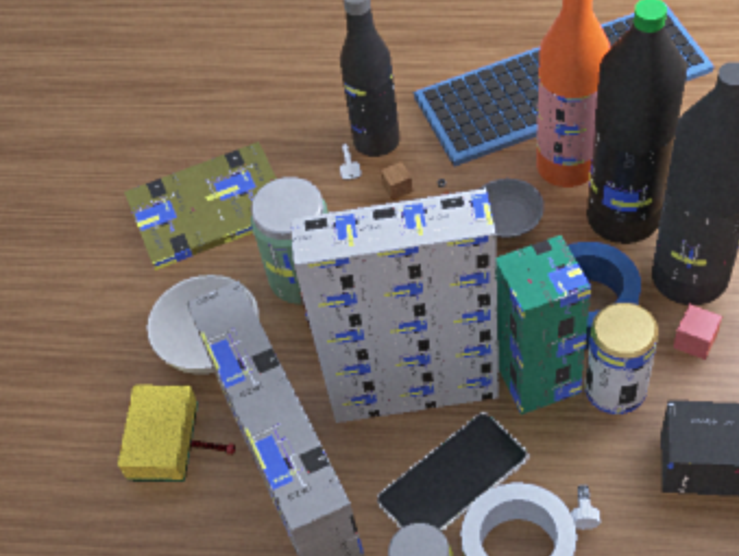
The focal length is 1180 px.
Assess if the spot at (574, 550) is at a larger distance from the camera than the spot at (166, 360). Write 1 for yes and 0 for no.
0
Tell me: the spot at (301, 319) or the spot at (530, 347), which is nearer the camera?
spot at (530, 347)
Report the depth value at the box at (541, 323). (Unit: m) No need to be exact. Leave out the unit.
1.1
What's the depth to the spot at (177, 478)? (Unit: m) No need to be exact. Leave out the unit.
1.2
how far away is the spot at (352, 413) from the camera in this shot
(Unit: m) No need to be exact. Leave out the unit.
1.3
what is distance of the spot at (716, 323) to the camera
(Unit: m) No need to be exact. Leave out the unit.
1.3
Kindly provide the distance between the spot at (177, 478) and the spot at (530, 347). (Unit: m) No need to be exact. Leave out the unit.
0.4
